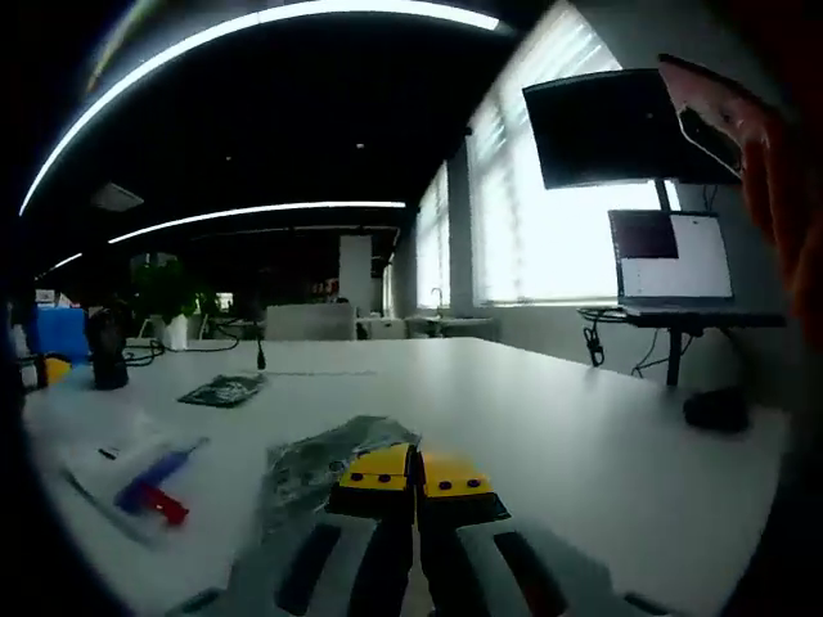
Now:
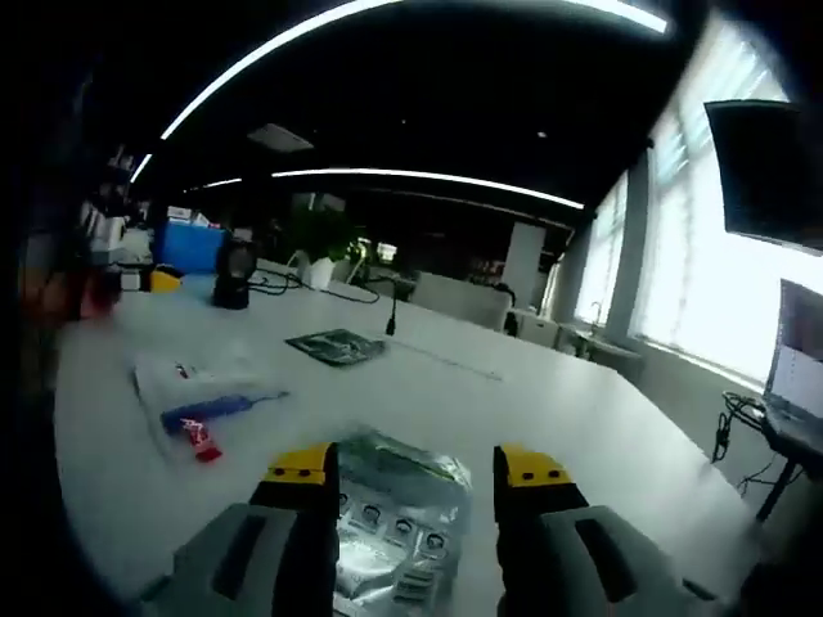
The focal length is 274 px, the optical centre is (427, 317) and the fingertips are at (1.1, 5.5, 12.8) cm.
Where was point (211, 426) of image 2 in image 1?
[164, 489]
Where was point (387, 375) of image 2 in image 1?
[278, 401]
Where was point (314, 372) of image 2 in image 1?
[216, 417]
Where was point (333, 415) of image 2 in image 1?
[253, 445]
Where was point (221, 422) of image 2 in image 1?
[169, 482]
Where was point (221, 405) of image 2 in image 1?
[160, 468]
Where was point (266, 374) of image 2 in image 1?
[177, 432]
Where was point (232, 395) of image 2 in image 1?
[163, 455]
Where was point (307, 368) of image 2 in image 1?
[209, 416]
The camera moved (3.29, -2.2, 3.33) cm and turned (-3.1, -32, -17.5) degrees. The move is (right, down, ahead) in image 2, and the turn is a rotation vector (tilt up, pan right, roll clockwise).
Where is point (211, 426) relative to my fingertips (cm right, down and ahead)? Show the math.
Match in image 1: (164, 489)
Lens distortion: too large to triangulate
Estimated depth ≈ 14.1 cm
Right of the camera ≈ -15.8 cm
Down from the camera ≈ 8.0 cm
Offset = (right, down, depth) - fingertips = (-15.8, 8.0, 14.1) - (1.1, 5.5, 12.8) = (-16.9, 2.5, 1.3) cm
Would closing now pinch that exact spot? no
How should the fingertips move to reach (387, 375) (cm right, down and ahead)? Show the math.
Match in image 1: (278, 401)
Lens distortion: too large to triangulate
Estimated depth ≈ 37.2 cm
Right of the camera ≈ -5.6 cm
Down from the camera ≈ 8.1 cm
Offset = (right, down, depth) - fingertips = (-5.6, 8.1, 37.2) - (1.1, 5.5, 12.8) = (-6.7, 2.6, 24.4) cm
Would closing now pinch that exact spot? no
